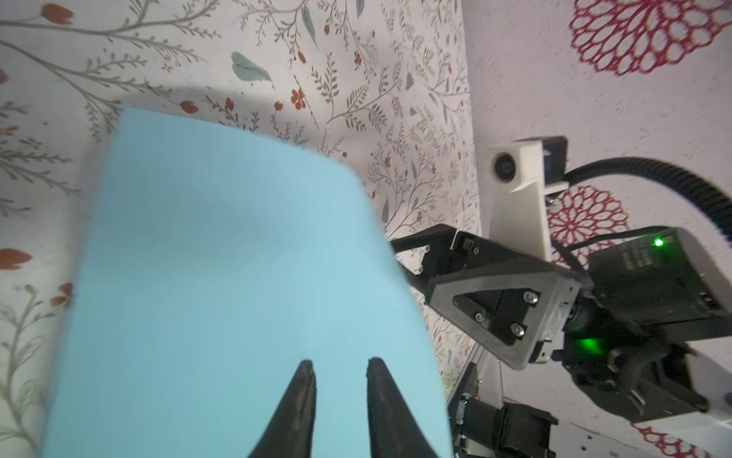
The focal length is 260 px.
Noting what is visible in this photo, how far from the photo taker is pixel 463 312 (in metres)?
0.16

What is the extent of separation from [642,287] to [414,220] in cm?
23.1

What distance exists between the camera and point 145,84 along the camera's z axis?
14.8 centimetres

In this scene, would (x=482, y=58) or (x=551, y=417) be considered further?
(x=482, y=58)

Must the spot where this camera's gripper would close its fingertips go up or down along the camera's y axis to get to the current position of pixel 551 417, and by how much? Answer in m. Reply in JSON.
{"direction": "down", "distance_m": 0.223}

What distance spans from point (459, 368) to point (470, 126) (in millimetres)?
477

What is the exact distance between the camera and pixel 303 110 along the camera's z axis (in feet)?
0.76

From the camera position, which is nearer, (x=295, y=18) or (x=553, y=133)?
(x=295, y=18)

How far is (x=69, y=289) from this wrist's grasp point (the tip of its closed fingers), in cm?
13.9

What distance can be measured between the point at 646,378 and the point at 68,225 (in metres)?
0.38

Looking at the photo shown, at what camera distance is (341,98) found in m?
0.27

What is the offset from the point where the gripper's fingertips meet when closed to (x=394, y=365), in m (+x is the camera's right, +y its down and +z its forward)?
(0.046, 0.067, 0.138)

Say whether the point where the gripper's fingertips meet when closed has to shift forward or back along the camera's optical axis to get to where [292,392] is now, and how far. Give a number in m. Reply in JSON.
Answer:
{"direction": "back", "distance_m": 0.019}

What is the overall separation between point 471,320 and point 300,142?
185 millimetres

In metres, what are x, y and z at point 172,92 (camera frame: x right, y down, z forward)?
(-0.106, -0.077, 0.158)

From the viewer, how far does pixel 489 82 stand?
585mm

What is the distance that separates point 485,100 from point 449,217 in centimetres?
31.8

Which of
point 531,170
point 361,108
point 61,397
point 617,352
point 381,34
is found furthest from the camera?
point 381,34

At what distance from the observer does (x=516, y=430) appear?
40.2 cm

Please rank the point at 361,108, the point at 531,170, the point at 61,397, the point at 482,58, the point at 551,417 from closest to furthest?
1. the point at 61,397
2. the point at 531,170
3. the point at 361,108
4. the point at 551,417
5. the point at 482,58

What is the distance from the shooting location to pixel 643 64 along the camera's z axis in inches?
17.48

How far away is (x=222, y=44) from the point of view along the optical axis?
0.18 m

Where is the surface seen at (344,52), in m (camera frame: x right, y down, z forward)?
(0.000, -0.172, 0.271)

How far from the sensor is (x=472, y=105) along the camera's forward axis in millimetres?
616

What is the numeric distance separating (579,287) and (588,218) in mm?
526

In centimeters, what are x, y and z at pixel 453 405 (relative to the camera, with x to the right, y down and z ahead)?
(19.8, 30.3, 46.1)

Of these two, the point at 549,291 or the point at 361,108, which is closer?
the point at 549,291
